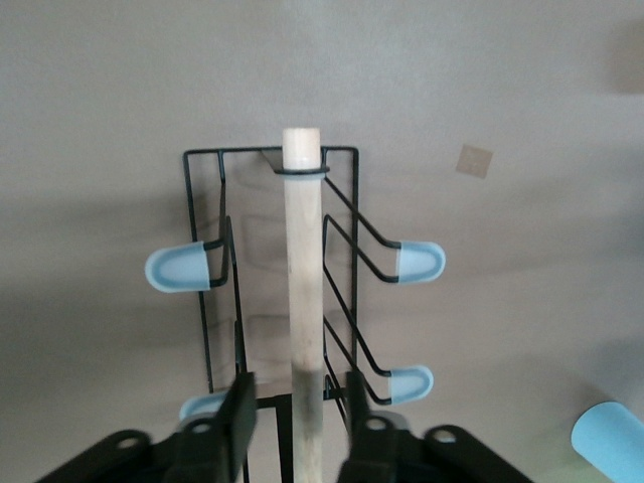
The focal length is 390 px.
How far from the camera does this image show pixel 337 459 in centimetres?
39.6

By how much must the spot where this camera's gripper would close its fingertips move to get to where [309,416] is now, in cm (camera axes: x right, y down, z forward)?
(0.3, 1.3, 0.8)

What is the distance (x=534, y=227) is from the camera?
14.43 inches

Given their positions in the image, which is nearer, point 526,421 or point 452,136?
point 452,136

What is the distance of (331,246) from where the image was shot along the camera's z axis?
0.334 m

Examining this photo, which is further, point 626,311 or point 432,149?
point 626,311

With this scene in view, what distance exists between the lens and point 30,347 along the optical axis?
312 mm

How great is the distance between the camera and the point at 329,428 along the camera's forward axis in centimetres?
38.3

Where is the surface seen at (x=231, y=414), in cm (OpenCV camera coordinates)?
(-3.1, 5.5, 12.8)

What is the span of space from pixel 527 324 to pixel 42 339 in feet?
1.457

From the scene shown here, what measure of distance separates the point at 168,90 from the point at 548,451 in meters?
0.546

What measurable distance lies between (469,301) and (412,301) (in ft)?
0.195

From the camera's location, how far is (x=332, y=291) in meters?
0.345

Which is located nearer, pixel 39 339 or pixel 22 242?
pixel 22 242

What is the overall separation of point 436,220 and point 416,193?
0.106 ft

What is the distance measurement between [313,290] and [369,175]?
0.187 metres

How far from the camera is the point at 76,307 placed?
31.0 centimetres

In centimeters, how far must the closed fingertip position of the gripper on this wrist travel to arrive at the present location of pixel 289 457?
15.3

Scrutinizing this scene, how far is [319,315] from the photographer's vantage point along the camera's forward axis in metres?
0.162

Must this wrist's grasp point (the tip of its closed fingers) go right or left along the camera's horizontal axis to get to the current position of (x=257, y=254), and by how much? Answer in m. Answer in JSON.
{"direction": "left", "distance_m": 0.045}

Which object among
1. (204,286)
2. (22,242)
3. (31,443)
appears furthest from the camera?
(31,443)

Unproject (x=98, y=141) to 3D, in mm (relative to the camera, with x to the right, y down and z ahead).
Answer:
(-164, -76, 279)

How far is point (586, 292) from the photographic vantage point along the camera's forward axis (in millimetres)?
399

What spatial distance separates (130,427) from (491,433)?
37.2 centimetres

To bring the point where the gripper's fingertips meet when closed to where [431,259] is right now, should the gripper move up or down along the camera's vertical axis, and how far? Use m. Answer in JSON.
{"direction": "up", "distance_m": 0.056}

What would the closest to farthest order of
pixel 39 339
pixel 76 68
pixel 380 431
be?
pixel 380 431, pixel 76 68, pixel 39 339

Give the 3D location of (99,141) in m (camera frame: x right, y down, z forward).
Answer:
(-0.163, -0.076, 0.280)
